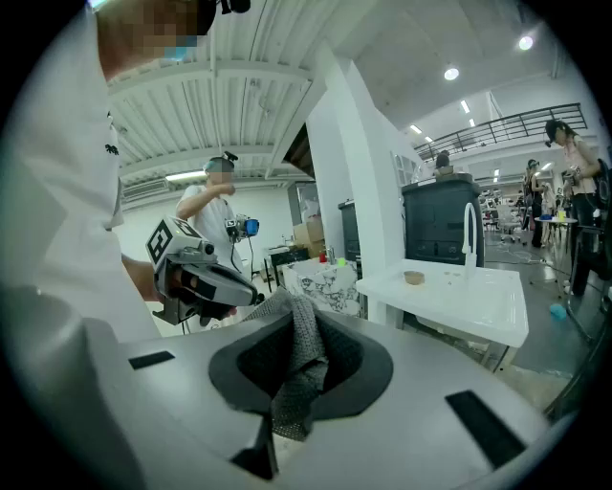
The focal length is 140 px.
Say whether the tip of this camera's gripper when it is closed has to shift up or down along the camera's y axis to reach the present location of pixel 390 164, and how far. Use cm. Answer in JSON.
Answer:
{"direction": "up", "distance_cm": 59.0}

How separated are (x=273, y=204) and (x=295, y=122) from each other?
85.54 inches

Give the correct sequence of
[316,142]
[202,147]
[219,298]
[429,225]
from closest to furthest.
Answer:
[219,298], [429,225], [316,142], [202,147]

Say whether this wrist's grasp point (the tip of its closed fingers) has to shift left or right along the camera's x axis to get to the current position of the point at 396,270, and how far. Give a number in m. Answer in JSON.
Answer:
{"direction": "right", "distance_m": 0.570}

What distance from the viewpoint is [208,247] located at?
0.201 m

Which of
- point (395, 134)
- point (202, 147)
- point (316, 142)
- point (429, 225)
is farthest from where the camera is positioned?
point (395, 134)

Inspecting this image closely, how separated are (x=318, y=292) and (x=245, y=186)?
3388mm

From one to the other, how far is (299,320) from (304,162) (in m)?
3.228

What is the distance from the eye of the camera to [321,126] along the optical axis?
1614mm

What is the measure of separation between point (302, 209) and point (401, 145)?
247.0 cm

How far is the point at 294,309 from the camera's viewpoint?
9.8 cm

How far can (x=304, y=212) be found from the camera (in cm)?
253.8

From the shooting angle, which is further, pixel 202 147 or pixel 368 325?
pixel 202 147

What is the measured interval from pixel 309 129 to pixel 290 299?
2204mm

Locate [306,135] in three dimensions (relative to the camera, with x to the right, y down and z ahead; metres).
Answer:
(0.026, -1.837, 2.155)

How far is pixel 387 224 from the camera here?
82.1cm

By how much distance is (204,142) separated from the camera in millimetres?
1863

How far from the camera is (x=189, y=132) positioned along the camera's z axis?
1.523 meters

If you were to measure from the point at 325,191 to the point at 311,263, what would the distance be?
902mm

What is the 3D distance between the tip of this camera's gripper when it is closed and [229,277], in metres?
0.140

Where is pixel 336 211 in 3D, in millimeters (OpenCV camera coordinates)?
(386, -378, 1750)

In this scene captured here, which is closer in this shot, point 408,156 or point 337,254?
point 337,254

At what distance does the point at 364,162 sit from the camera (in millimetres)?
812

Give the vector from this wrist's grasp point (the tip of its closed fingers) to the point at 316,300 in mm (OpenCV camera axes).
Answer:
(87, 339, 820)

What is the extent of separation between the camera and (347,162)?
94.5 centimetres

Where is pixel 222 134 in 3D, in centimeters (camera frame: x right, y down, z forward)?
(-134.3, -175.6, 184.0)

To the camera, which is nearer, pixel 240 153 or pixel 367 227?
pixel 367 227
